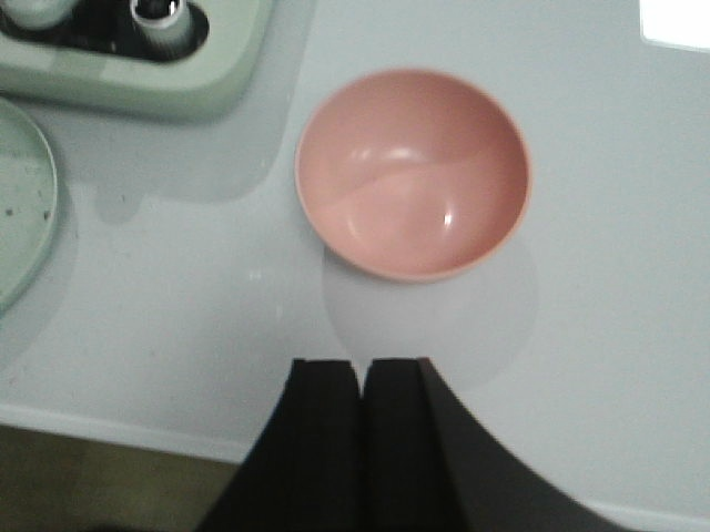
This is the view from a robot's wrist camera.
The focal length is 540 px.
Depth to the spot at pixel (43, 362), please. Report lengths in inches. A rough figure will do.
=> 13 in.
Which of these is closer to the viewer: the spot at pixel (375, 218) or the spot at pixel (527, 478)?
=> The spot at pixel (527, 478).
What's the depth of the spot at pixel (701, 272) in this frame (inches)? A rough figure will do.
=> 14 in.
Depth of the spot at pixel (196, 157) from the viewer (inches)? A rough figure will do.
=> 15 in.
